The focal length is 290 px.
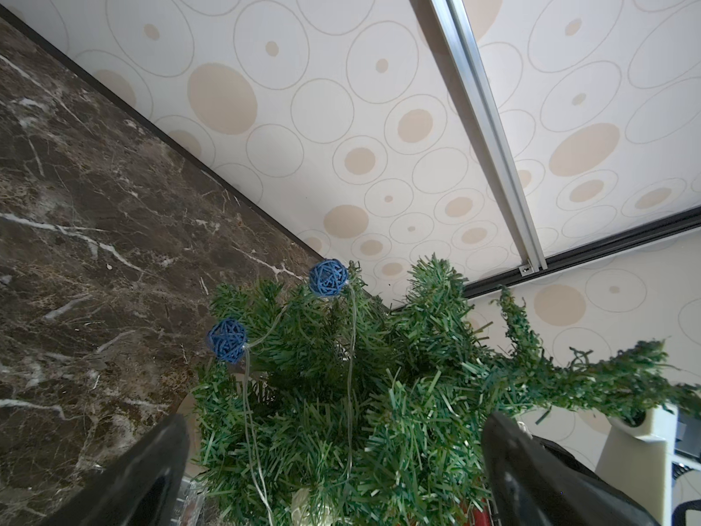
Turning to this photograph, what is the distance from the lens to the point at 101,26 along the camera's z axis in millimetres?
364

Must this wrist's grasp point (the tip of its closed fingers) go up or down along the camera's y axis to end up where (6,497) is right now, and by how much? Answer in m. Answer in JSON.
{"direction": "down", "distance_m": 0.120}

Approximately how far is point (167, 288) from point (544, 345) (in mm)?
827

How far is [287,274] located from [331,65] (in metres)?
0.35

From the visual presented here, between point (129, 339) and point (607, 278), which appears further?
point (607, 278)

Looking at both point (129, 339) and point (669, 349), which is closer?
point (129, 339)

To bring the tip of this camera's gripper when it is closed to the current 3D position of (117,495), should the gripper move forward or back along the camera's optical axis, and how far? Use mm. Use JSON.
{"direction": "back", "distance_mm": 33}

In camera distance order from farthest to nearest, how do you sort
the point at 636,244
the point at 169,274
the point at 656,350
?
1. the point at 636,244
2. the point at 169,274
3. the point at 656,350

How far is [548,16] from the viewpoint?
15.60 inches

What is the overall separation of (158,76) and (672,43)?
0.72m

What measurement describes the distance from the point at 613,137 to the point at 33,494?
34.31 inches

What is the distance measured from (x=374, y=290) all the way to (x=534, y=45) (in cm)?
63.7

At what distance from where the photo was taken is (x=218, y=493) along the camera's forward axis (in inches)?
6.79

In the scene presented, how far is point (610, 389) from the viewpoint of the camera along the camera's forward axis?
0.17m

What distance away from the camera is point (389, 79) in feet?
1.47

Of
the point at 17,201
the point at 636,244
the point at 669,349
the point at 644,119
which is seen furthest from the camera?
the point at 636,244

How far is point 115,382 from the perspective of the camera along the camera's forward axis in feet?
0.96

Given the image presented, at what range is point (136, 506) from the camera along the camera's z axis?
0.07m

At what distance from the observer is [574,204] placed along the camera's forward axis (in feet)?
2.19

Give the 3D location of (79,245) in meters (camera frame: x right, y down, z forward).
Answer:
(-0.300, -0.018, 0.305)

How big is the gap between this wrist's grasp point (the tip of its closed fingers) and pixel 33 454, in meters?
0.31

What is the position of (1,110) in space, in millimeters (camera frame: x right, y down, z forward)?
(-368, -150, 286)

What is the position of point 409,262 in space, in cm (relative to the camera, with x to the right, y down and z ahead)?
(15.7, -0.2, 81.6)

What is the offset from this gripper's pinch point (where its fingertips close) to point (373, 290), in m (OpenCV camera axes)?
(0.071, 0.029, 0.819)

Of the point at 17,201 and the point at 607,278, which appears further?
the point at 607,278

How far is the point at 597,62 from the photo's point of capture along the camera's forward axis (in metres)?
0.44

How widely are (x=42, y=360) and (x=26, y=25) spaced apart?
401mm
